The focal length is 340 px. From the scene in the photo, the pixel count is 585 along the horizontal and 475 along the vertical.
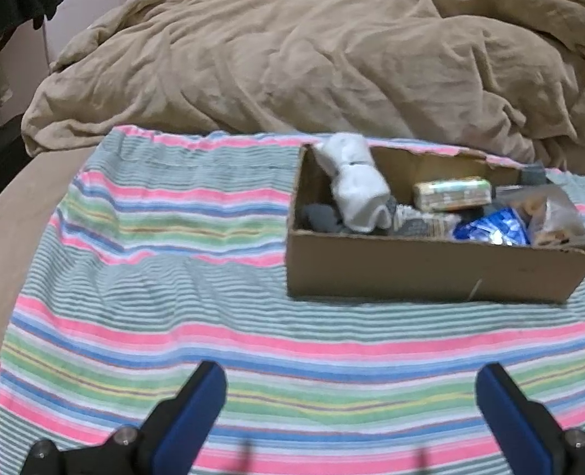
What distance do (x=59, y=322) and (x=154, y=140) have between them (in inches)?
9.37

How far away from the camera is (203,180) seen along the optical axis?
35.4 centimetres

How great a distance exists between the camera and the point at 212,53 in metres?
0.441

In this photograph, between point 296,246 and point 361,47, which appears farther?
point 361,47

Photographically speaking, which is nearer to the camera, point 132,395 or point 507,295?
point 132,395

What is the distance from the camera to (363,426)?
17.3 centimetres

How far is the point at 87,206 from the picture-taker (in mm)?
312

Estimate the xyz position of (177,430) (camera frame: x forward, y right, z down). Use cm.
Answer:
(7.8, -3.4, 5.1)

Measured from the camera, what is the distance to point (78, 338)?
223 millimetres

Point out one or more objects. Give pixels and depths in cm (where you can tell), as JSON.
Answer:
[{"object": "striped towel", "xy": [174, 262], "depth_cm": 27.0}, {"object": "shallow cardboard box", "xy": [433, 273], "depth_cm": 21.8}, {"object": "blue wrapper", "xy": [492, 228], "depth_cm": 24.4}, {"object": "pale green packet", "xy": [452, 194], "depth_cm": 25.8}, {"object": "clear bag", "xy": [551, 212]}, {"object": "bunched tan blanket", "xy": [350, 65], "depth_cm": 40.3}]

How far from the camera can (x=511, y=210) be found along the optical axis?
0.246m

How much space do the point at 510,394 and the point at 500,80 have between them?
454 millimetres

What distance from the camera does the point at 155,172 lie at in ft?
1.177

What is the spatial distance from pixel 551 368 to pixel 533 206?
0.450ft

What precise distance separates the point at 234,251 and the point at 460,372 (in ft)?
0.723

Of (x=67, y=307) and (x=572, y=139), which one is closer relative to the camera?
(x=67, y=307)

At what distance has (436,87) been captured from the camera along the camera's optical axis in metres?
0.372

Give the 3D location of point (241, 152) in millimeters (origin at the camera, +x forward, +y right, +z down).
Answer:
(382, -61, -98)
